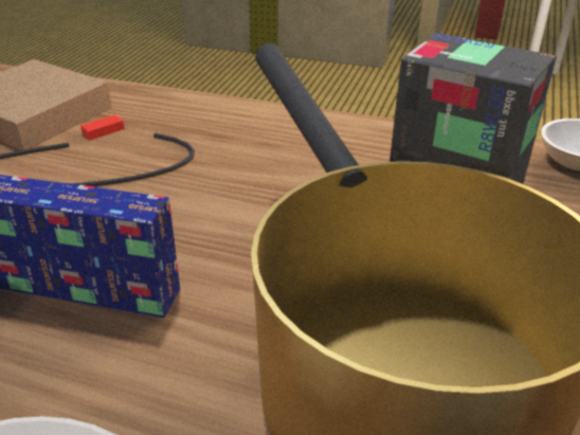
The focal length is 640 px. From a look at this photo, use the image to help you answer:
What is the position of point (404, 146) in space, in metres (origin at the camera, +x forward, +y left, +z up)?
(0.497, -0.087, 0.054)

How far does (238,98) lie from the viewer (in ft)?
2.628

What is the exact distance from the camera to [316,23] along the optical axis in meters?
2.449

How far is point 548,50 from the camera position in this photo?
2.618 m

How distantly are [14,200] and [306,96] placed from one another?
22.7 cm

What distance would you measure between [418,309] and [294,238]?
120 millimetres

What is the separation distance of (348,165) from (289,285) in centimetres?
9.2

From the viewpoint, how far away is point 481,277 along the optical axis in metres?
0.468

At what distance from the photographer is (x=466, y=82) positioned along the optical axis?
1.463 ft

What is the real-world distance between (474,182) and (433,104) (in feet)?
0.224

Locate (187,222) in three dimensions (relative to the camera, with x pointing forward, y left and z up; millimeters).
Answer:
(582, 93, -5)

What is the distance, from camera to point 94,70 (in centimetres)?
245.6

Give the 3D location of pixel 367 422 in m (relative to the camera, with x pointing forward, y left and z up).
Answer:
(0.307, -0.037, -0.098)

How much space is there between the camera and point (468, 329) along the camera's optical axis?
46.8 centimetres

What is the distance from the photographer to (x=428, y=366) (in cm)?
43.8

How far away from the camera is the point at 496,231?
1.455 ft

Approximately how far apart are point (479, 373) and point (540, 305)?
0.060m

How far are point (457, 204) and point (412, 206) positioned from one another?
0.031 meters
